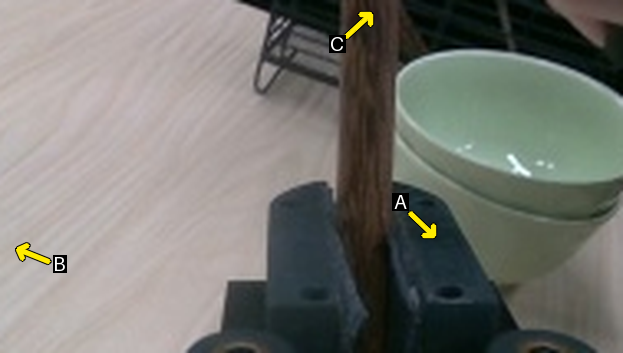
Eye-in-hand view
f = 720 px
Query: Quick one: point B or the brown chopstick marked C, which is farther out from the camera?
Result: point B
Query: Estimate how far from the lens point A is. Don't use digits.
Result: nine centimetres
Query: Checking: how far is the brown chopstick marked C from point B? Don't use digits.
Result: twenty-five centimetres
